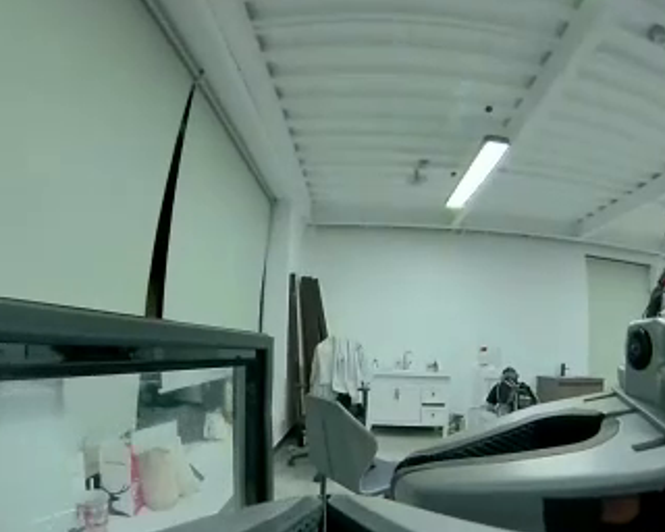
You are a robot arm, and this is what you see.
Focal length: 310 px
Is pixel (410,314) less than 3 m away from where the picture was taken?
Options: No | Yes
No
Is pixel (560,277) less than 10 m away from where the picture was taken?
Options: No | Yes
Yes
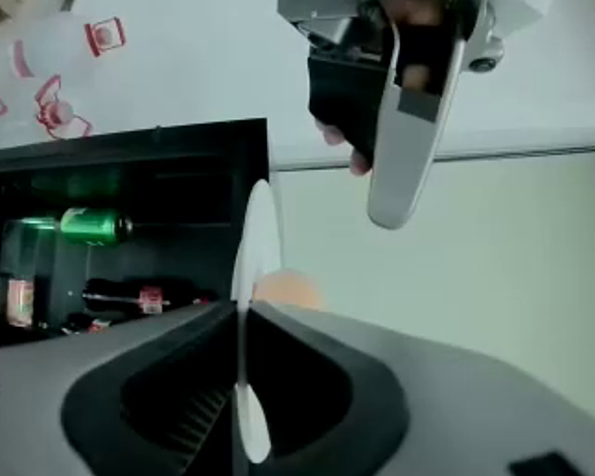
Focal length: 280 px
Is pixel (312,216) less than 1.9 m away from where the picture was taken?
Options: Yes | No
Yes
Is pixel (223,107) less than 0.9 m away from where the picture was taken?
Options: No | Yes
Yes
